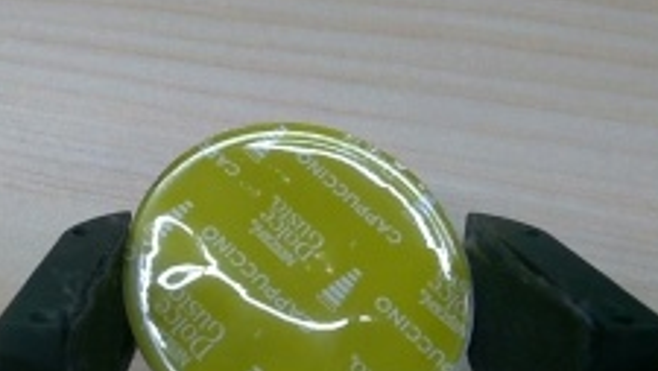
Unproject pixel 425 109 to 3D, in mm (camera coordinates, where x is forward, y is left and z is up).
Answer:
(154, -22, 18)

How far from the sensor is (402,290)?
0.273ft

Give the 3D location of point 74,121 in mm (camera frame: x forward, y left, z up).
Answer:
(147, 61, 16)

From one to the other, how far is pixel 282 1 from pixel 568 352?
12.1 centimetres

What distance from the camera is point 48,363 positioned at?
6.2 cm

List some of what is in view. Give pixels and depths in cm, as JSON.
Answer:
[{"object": "glossy yellow-green foil lid", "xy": [296, 290], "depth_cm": 8.2}]

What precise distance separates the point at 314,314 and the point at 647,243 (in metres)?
0.09

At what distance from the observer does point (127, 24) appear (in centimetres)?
16.1

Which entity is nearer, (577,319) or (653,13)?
(577,319)

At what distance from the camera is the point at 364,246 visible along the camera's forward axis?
8.4 cm

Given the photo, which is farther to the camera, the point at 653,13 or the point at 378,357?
the point at 653,13

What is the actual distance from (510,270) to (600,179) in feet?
0.24

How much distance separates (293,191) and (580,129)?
93 millimetres

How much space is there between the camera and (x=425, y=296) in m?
0.08

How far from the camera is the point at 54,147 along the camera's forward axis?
0.469 feet

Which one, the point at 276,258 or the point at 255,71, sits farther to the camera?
the point at 255,71

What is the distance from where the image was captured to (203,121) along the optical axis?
0.489 feet

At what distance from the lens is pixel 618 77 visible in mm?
162
